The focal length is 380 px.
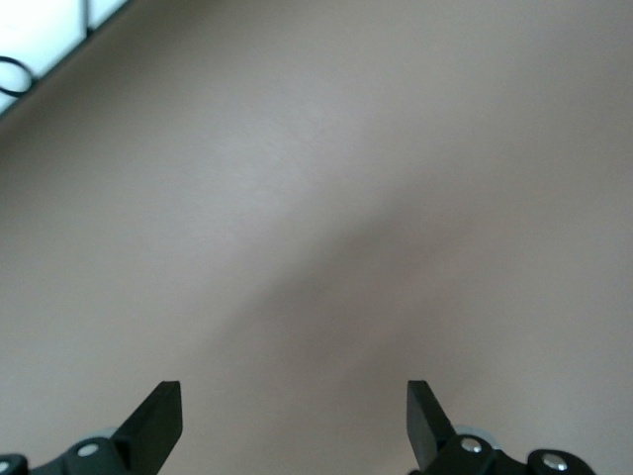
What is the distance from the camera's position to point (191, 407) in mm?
479

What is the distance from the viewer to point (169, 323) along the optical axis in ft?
1.52

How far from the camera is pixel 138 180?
0.44 metres

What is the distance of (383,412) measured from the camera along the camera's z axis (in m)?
0.50

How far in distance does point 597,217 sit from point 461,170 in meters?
0.19

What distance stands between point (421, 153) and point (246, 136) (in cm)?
20.8

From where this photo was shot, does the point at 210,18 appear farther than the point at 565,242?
No

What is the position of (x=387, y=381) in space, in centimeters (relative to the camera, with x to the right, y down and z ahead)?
(8.7, 18.0, 49.3)

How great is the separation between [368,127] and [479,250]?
0.677 feet

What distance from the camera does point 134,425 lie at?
0.12m

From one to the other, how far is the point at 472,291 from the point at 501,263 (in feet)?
0.17

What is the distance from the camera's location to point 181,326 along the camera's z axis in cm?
46.5

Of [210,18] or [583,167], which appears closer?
[210,18]

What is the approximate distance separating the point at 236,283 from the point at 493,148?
1.155 feet

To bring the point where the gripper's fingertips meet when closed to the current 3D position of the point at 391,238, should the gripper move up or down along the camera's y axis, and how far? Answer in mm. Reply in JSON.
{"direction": "up", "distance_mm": 66}

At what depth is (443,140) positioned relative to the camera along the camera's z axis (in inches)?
18.10

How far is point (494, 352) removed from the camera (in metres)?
0.50

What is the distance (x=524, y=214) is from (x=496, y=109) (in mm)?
134

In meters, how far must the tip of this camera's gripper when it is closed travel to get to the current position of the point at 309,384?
0.34

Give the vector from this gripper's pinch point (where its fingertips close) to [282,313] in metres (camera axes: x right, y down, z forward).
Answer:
(-0.035, 0.026, 0.308)

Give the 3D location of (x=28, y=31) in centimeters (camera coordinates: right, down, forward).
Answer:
(-31.2, -22.5, 40.8)

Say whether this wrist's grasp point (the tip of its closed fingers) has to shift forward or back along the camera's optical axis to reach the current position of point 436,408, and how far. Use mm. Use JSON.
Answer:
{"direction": "back", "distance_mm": 39}

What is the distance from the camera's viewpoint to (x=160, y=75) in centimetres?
42.8

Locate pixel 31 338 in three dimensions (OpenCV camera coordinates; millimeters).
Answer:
(-345, 116, 454)

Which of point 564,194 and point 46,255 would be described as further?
point 564,194
